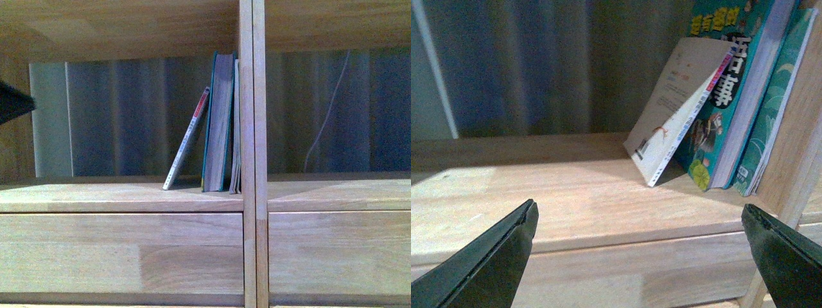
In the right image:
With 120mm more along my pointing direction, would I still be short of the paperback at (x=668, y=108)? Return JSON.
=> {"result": true}
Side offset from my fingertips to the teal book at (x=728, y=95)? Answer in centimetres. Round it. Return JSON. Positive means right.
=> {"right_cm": 13}
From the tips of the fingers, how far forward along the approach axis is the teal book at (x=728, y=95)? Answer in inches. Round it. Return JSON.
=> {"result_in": 9}
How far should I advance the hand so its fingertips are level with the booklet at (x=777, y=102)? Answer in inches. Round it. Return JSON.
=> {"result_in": 8}
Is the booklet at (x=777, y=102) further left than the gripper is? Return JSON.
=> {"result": false}
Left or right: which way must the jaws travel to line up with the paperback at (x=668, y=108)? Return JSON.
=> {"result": "right"}
